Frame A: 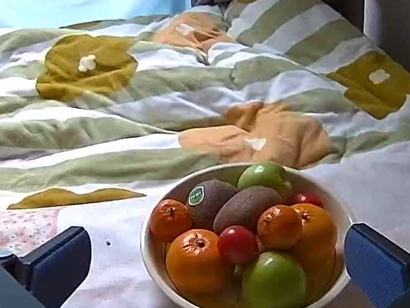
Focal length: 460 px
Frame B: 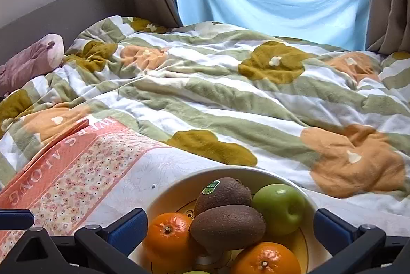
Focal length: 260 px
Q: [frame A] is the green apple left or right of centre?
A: right
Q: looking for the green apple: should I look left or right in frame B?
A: right
